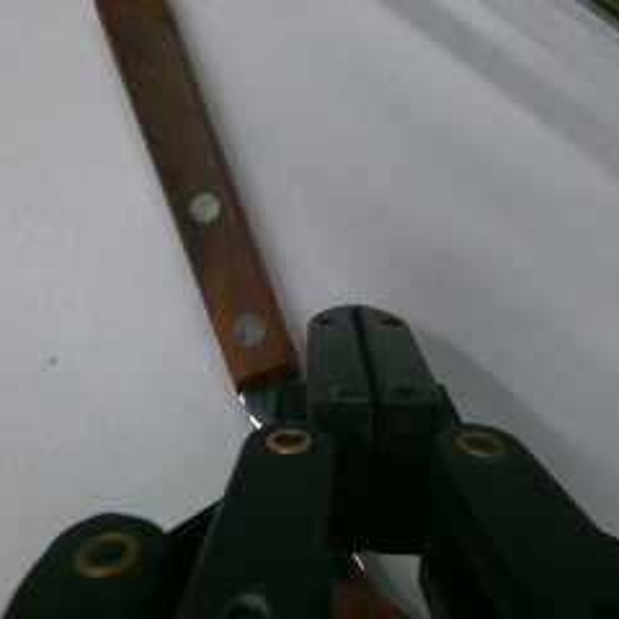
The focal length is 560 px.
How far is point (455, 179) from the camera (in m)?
0.121
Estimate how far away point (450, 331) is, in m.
0.114
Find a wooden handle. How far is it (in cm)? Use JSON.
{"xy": [194, 202], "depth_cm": 11.8}
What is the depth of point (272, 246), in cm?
12.0
